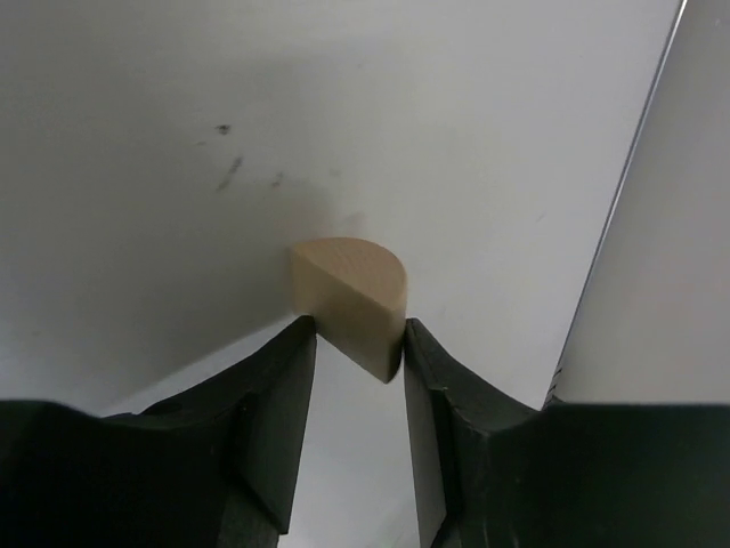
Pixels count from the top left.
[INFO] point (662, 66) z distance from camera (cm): 29.9
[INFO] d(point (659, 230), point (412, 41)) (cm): 36.5
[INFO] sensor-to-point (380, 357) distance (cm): 13.7
